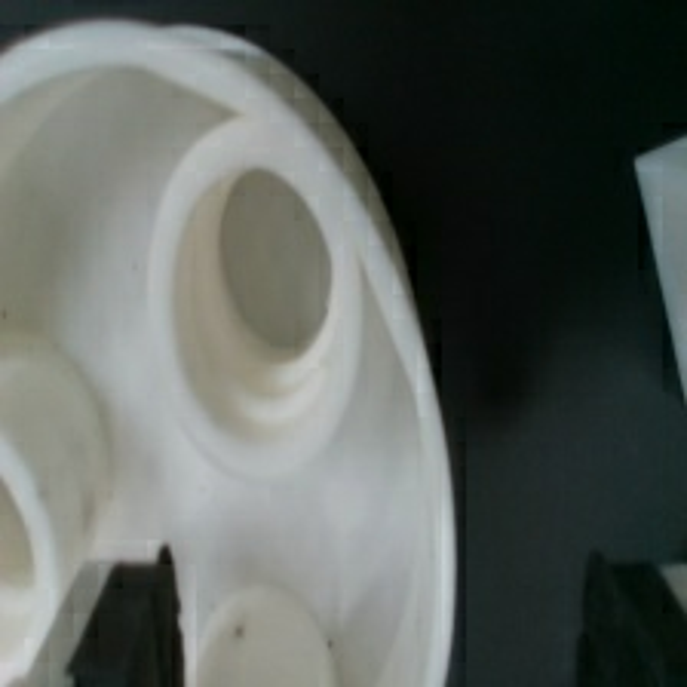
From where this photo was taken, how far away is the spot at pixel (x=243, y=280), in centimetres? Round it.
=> 10 cm
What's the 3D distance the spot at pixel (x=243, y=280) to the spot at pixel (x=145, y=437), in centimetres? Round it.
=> 3 cm
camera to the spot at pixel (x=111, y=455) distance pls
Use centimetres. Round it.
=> 10 cm
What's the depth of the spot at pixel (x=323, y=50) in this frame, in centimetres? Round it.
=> 10 cm
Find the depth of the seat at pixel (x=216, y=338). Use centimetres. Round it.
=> 9 cm
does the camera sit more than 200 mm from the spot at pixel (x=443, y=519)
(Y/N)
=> N
